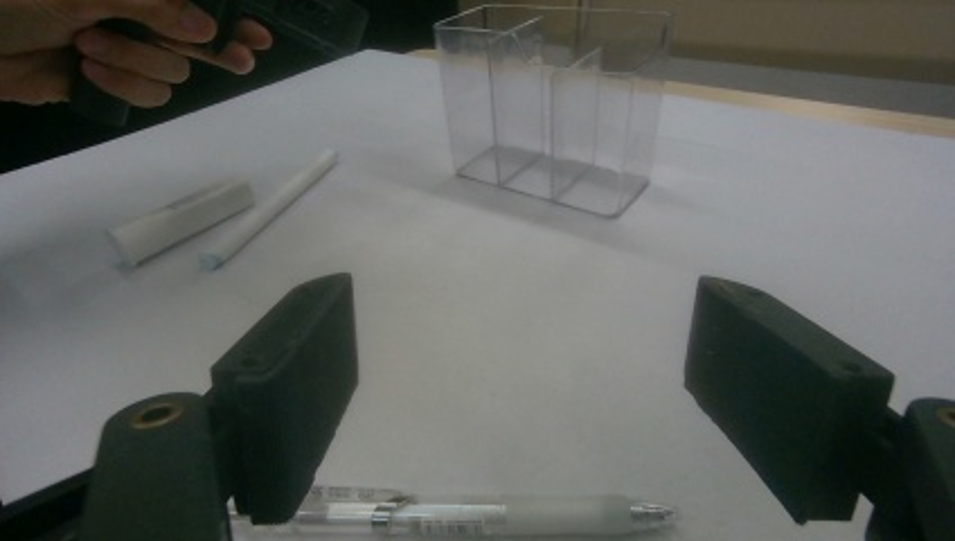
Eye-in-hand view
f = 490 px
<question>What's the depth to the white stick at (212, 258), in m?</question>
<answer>approx. 0.291 metres</answer>
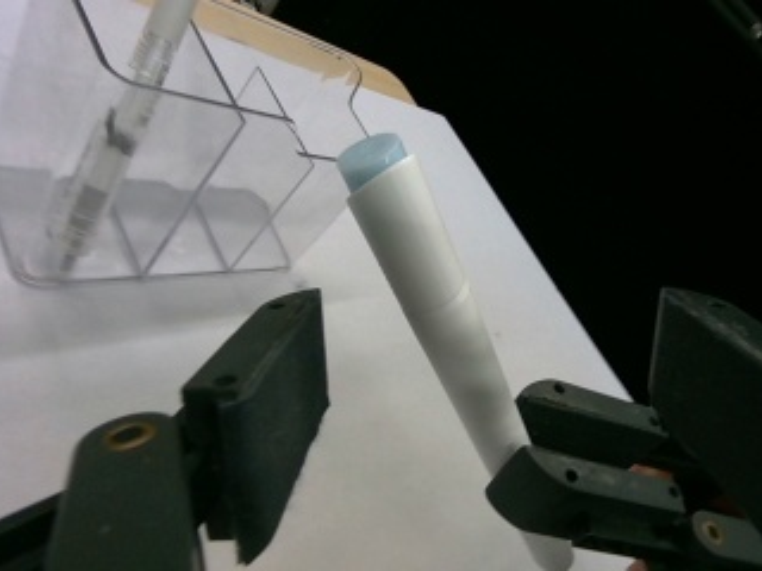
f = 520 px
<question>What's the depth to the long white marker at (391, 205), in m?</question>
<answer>approx. 0.077 metres</answer>
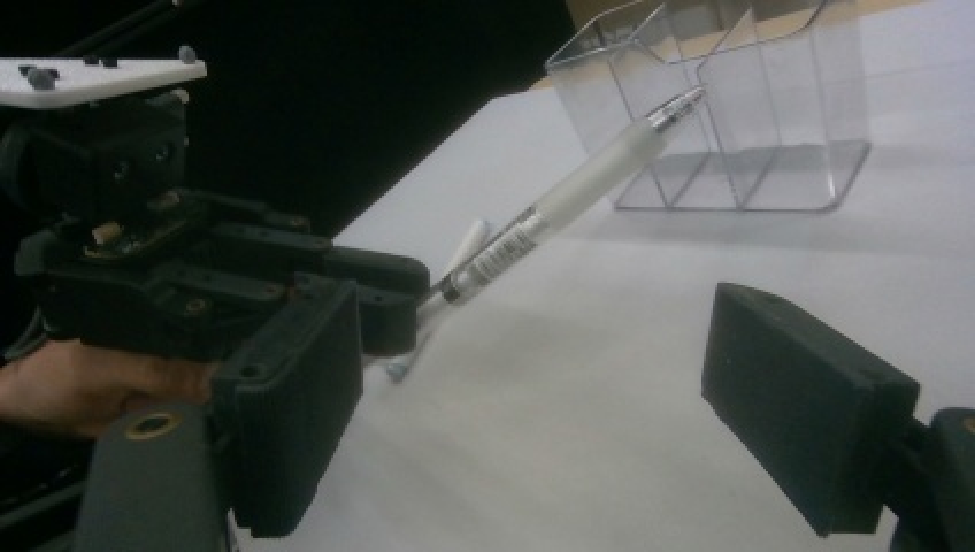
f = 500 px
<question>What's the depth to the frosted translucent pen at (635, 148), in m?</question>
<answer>approx. 0.137 metres</answer>
